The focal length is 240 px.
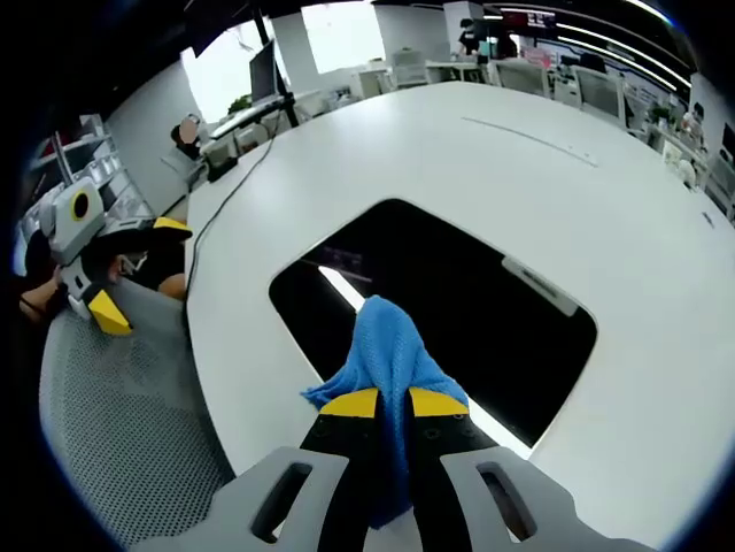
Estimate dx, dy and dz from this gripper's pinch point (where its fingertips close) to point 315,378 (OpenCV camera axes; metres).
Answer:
(-0.054, 0.007, 0.018)

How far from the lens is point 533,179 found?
234 mm

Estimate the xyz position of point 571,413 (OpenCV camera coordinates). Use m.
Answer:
(0.113, 0.078, 0.097)

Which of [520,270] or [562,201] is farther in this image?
[562,201]

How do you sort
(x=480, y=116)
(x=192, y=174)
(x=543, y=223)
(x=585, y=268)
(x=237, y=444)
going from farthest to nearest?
(x=192, y=174), (x=480, y=116), (x=543, y=223), (x=585, y=268), (x=237, y=444)

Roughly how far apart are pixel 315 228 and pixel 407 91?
802 mm

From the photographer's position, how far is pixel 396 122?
423 millimetres

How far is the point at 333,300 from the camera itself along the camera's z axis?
0.17 meters

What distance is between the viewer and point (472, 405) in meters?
0.11

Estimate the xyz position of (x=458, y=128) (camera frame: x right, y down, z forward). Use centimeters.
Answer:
(13.9, -27.8, 36.1)

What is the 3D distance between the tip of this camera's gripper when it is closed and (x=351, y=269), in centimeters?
9.6

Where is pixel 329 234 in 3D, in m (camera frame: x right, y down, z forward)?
(-0.051, -0.047, 0.230)

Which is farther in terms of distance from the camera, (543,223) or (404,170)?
(404,170)

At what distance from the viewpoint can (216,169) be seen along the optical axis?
0.48m

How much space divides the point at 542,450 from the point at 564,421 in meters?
0.02

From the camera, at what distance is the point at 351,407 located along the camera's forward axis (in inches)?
3.51

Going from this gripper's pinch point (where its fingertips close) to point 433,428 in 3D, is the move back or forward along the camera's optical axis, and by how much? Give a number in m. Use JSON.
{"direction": "back", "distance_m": 0.054}

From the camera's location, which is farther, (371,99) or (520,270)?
(371,99)

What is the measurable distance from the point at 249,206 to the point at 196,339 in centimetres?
21.7

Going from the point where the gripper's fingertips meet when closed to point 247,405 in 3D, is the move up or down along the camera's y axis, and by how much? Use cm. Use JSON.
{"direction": "down", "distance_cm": 3.2}

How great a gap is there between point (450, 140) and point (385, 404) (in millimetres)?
372

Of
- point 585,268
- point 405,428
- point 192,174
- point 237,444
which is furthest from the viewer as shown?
point 192,174

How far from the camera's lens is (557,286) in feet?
0.47

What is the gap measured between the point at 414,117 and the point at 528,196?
1.146 feet

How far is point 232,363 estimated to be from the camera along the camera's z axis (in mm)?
161

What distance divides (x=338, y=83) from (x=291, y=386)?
208.93 inches

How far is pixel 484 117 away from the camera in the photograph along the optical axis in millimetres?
395
